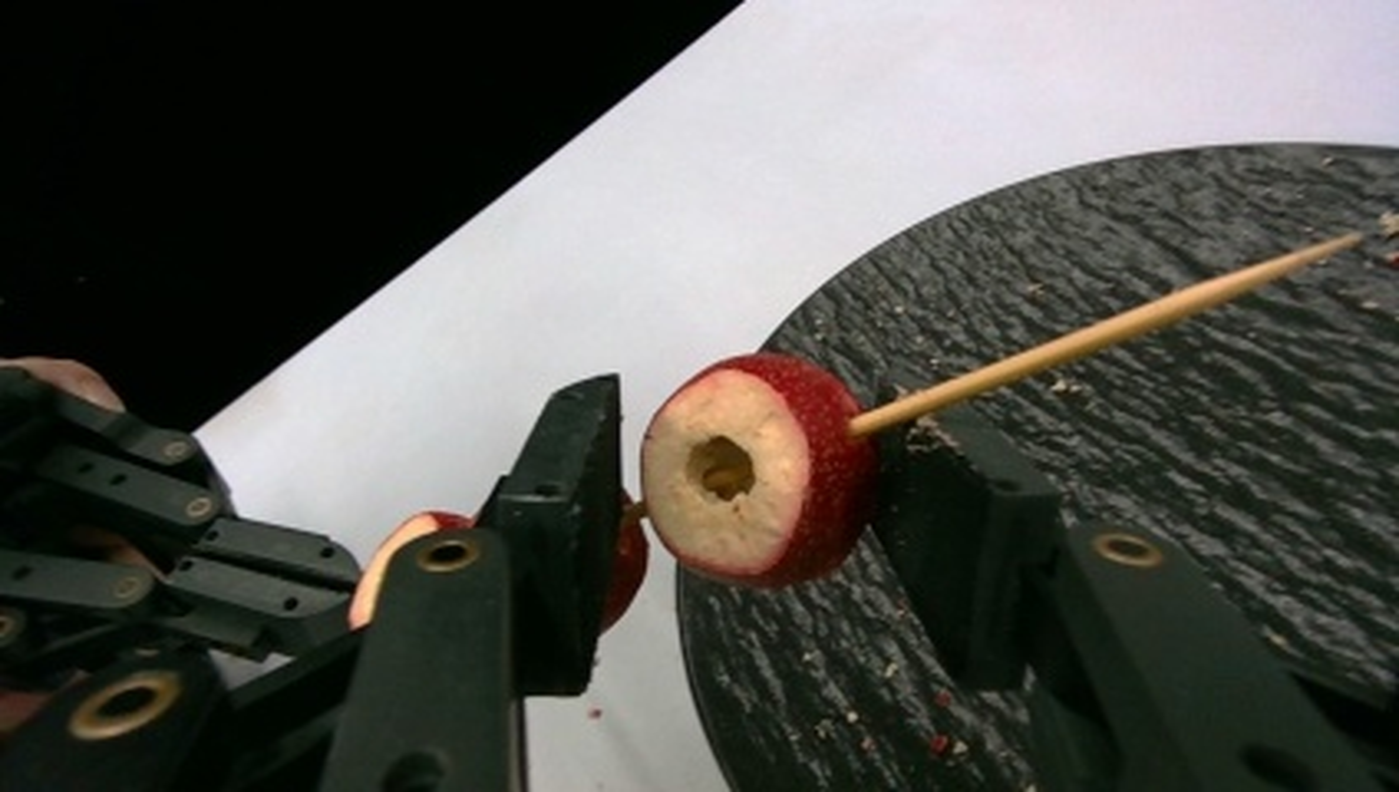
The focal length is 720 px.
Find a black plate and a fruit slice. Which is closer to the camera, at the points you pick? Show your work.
Black plate: pixel (1212, 437), depth ≈ 15.5 cm
Fruit slice: pixel (760, 470), depth ≈ 8.9 cm
Depths: 8.9 < 15.5
Closer: fruit slice
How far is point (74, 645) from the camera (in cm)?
15.3
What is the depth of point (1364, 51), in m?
0.22
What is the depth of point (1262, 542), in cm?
13.8
